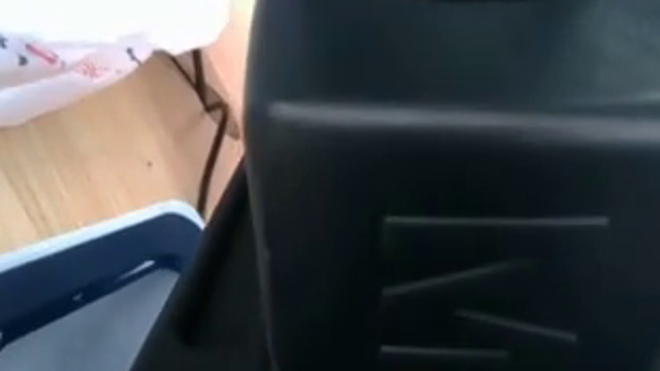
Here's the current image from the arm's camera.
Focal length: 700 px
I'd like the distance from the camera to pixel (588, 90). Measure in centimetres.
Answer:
5.0 cm
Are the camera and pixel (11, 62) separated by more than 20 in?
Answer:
no
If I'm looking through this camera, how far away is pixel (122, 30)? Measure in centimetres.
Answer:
25.2 cm
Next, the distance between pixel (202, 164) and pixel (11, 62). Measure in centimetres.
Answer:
17.7 cm
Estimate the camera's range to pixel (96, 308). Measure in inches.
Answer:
5.3 in
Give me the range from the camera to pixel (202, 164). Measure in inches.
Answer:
15.5 in
